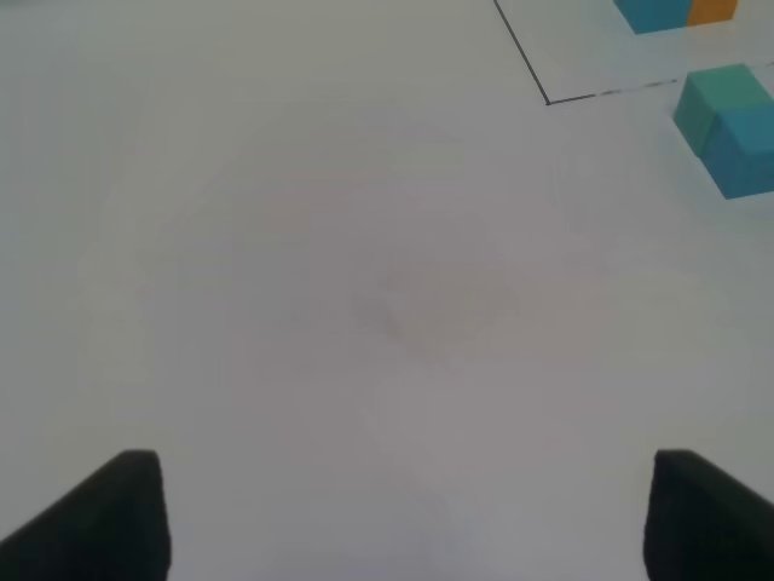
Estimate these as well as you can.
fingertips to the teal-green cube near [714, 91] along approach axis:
0.390m
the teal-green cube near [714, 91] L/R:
Right
